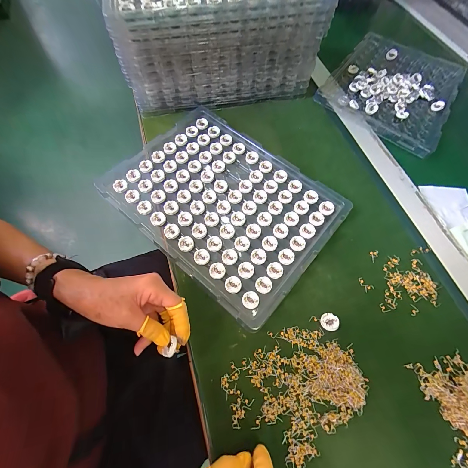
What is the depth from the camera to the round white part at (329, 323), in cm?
31.8
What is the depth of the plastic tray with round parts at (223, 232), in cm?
39.0
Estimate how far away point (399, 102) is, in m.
0.533
